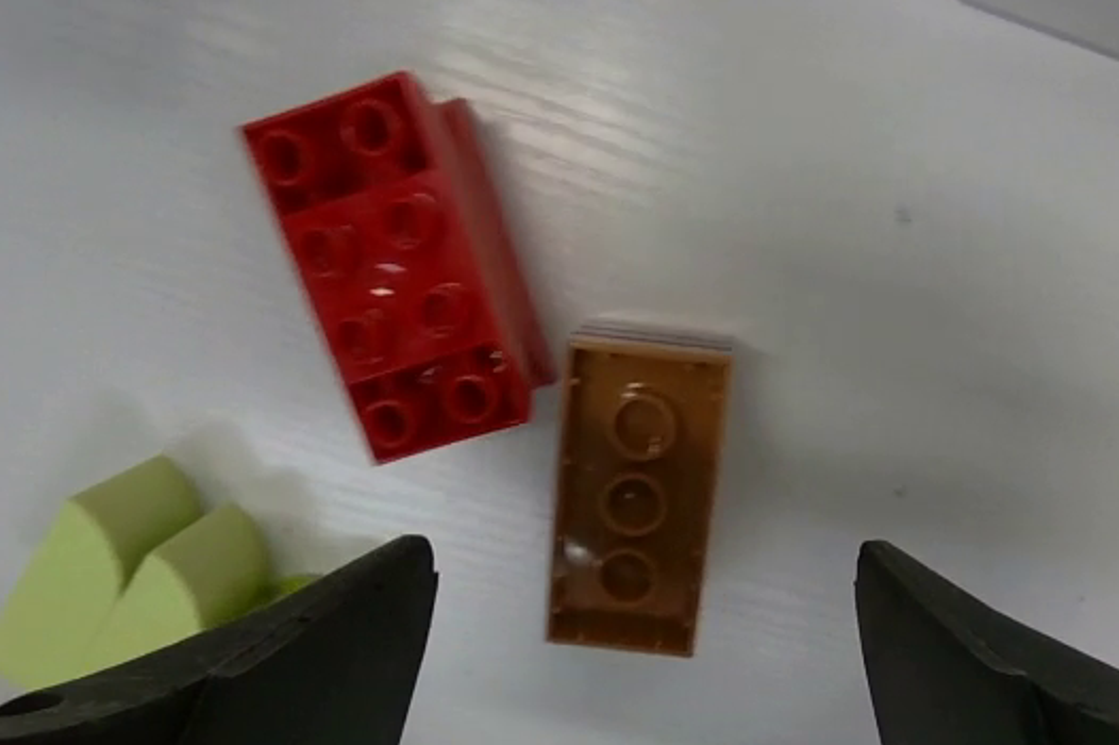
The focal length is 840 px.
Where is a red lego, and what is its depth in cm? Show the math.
Location: (373, 175)
Edge pixels: (345, 91), (464, 437)
Size in pixels = √((464 - 345)² + (437 - 91)²) = 366 px
Real size ≈ 6.3 cm
Depth = focal length · real size / size in pixels = 840 · 6.3 / 366 = 14.5 cm
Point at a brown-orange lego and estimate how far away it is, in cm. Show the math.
Location: (643, 388)
Edge pixels: (559, 481), (711, 498)
Size in pixels = √((711 - 559)² + (498 - 481)²) = 153 px
Real size ≈ 3.0 cm
Depth = focal length · real size / size in pixels = 840 · 3.0 / 153 = 16.5 cm
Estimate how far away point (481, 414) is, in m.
0.152
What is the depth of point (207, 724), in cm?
7.8
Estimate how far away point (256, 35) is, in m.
0.171
